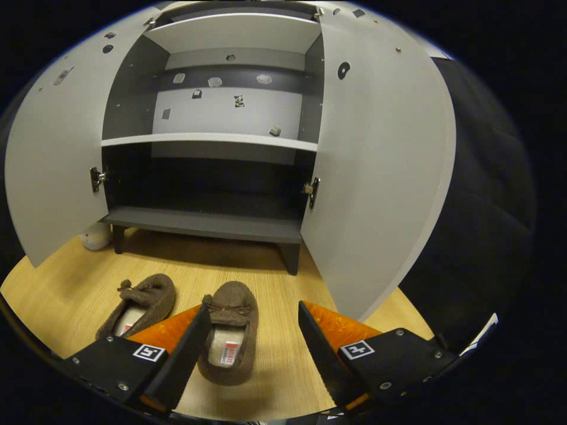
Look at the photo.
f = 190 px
1. If I'm looking through this camera, how far away is the wooden floor near (286, 277)? [cm]
roughly 45.2cm
2. Checking: how far is the shoe cabinet near (209, 221) from the point at (378, 248)? [cm]
roughly 35.5cm
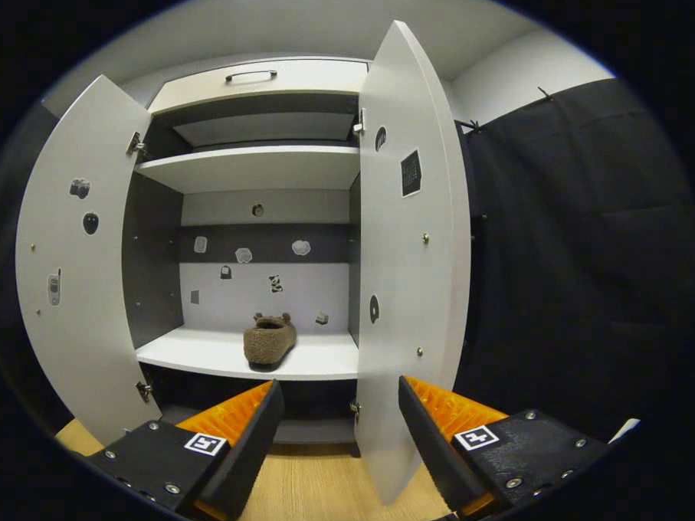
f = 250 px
3. If I'm looking through this camera, how far away is the point at (351, 347)? [cm]
roughly 55.8cm
4. Checking: how far is the point at (225, 227) from the point at (327, 418)? [cm]
roughly 67.2cm
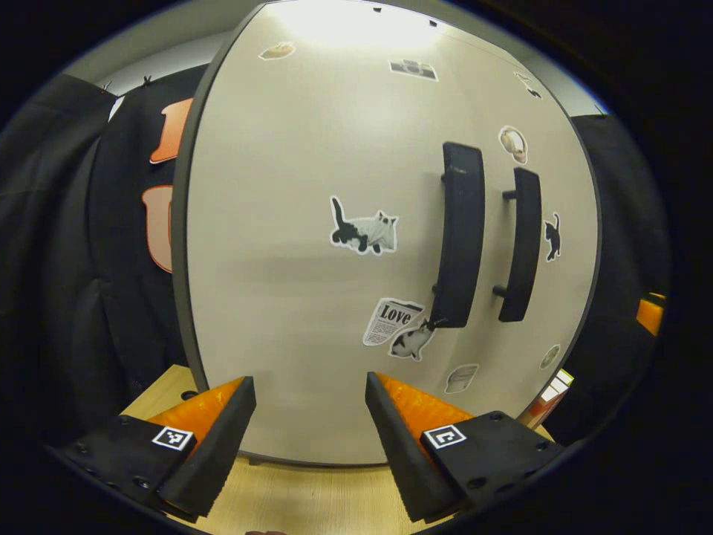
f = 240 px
5. If I'm looking through this camera, how far away is the point at (147, 408)? [cm]
roughly 33.2cm
6. Checking: how far is the point at (350, 157) from the shoe cabinet near (295, 260)? [cm]
roughly 10.7cm
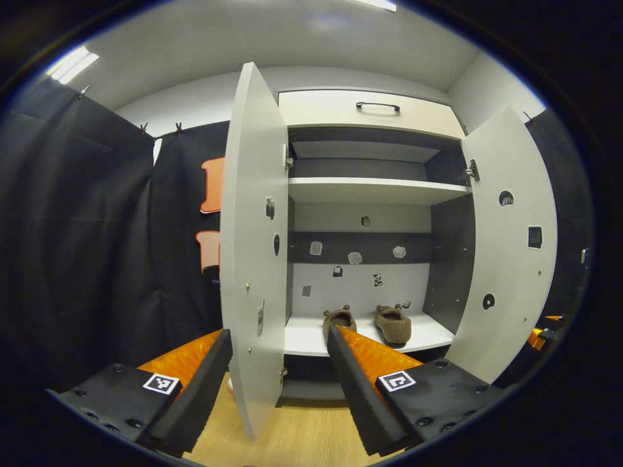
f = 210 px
7. If I'm looking through this camera, how far away is the point at (257, 360)? [cm]
roughly 24.0cm
8. Checking: how far is the point at (367, 274) from the shoe cabinet near (376, 191)? [cm]
roughly 36.2cm
